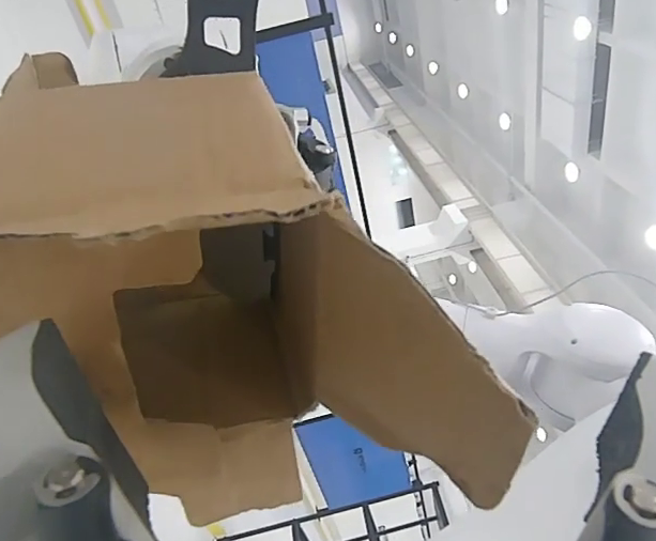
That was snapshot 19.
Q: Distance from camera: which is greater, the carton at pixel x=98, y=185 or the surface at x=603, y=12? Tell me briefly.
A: The surface at x=603, y=12 is farther.
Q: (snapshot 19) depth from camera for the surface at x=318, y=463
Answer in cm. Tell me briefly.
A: The surface at x=318, y=463 sits about 380 centimeters away.
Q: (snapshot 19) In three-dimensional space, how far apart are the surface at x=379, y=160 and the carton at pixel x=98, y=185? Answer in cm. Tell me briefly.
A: About 692 centimeters.
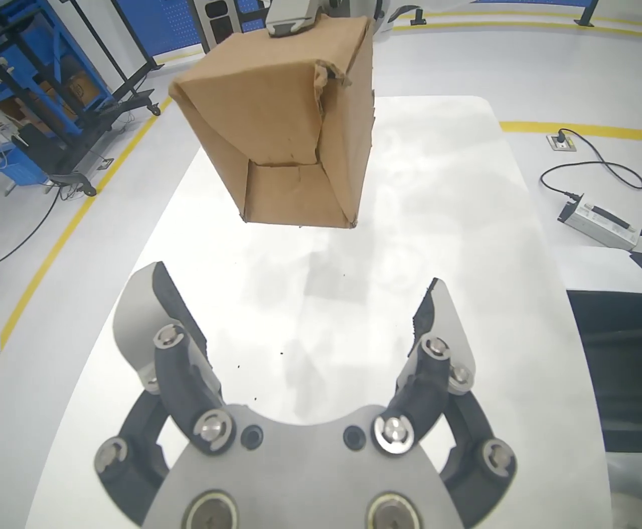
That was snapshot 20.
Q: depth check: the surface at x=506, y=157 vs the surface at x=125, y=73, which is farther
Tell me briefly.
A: The farther one is the surface at x=125, y=73.
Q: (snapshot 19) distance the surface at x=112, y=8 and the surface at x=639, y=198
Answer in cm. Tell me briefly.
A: approx 434 centimeters
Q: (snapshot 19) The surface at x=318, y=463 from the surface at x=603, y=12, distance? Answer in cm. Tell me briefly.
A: Estimated: 456 centimeters.
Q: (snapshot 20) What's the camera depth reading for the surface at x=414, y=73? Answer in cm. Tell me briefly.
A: 165 centimeters, roughly.
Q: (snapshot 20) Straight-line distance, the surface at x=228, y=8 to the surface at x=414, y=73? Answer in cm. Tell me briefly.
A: About 209 centimeters, straight-line.
